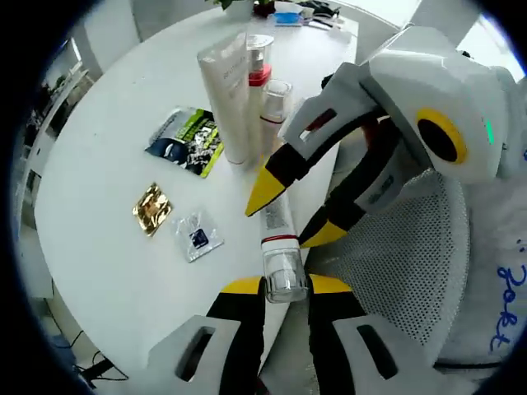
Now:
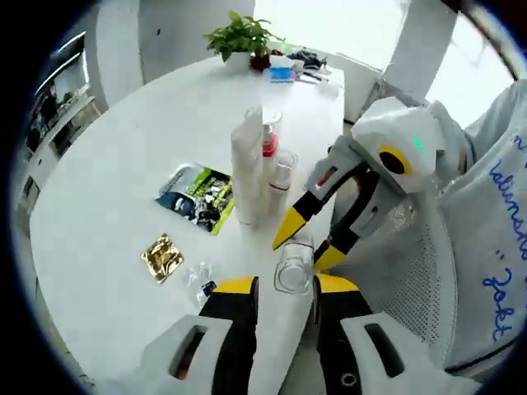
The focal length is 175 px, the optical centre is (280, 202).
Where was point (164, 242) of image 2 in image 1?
[153, 192]
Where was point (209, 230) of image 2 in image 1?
[198, 173]
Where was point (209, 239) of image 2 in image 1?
[198, 182]
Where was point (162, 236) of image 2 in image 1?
[152, 186]
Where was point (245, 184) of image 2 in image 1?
[227, 117]
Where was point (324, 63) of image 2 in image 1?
[336, 13]
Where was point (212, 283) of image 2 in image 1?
[200, 231]
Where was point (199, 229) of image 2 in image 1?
[188, 173]
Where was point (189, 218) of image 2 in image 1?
[179, 163]
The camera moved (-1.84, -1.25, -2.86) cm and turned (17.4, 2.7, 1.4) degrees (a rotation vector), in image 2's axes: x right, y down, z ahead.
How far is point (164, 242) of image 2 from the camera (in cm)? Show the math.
Same point in image 1: (153, 192)
Lens distortion: too large to triangulate
Depth ~ 23.5 cm
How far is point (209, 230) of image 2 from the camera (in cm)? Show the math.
Same point in image 1: (198, 173)
Lens distortion: too large to triangulate
Depth ~ 26.2 cm
